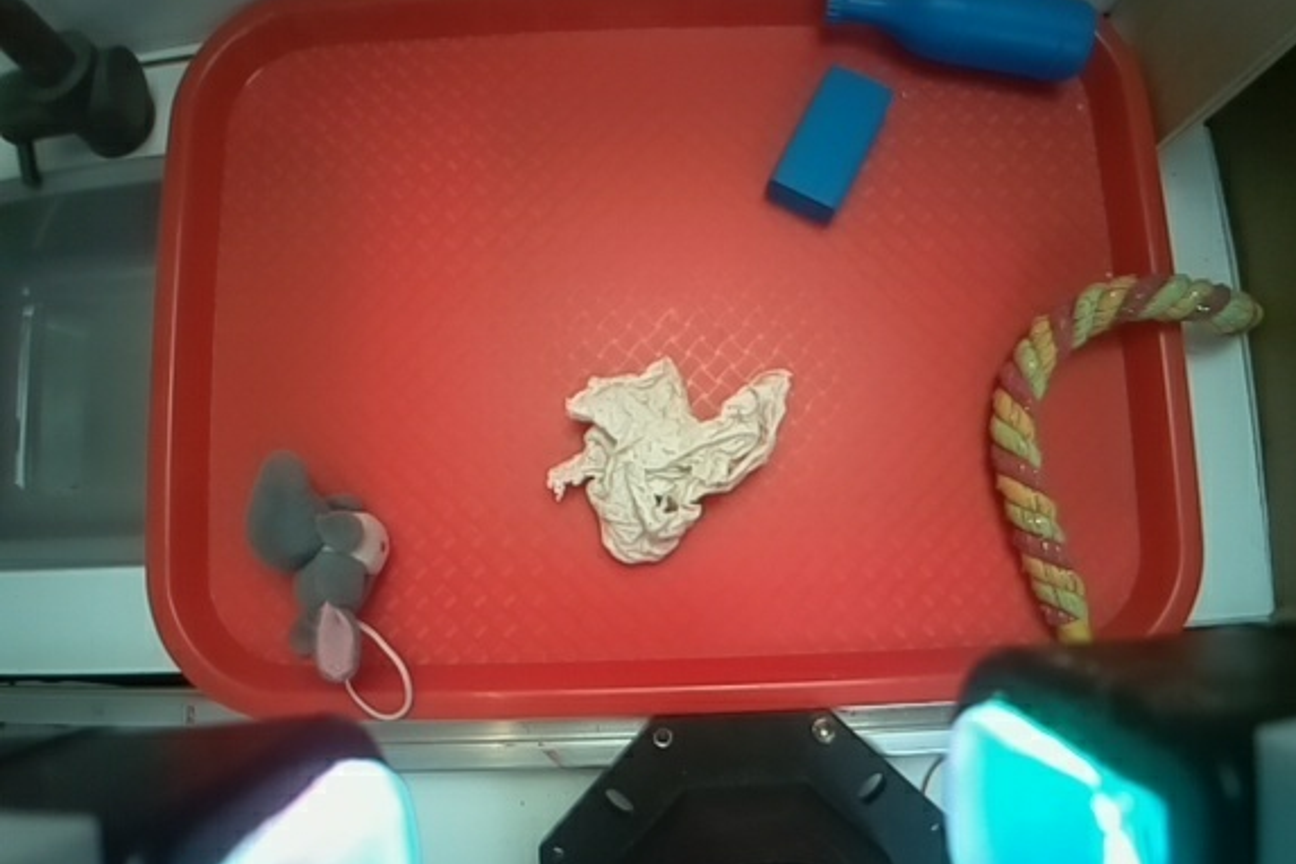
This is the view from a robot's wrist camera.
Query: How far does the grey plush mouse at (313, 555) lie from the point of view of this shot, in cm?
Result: 27.9
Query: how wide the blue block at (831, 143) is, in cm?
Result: 3.0
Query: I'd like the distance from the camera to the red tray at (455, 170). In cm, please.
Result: 30.6
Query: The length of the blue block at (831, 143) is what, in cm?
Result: 6.5
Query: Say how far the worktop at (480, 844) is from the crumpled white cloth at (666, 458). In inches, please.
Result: 6.6
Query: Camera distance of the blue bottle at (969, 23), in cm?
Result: 29.1
